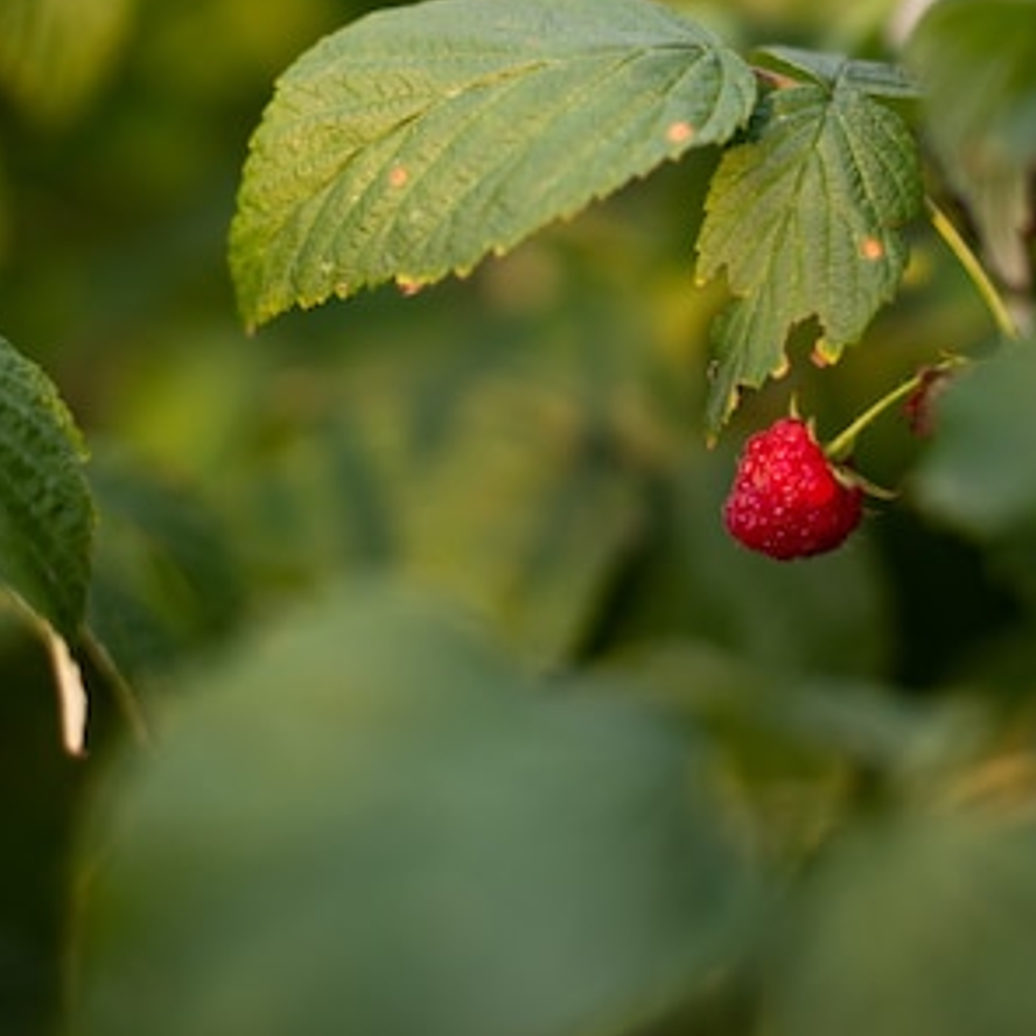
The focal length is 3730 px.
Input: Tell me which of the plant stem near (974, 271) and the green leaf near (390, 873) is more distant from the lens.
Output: The more distant is the plant stem.
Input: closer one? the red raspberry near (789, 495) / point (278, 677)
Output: Point (278, 677) is closer.
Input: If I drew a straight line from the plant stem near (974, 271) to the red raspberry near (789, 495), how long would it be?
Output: About 3.6 centimeters, straight-line.
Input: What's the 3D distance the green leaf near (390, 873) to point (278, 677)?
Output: It's about 2.7 centimeters.
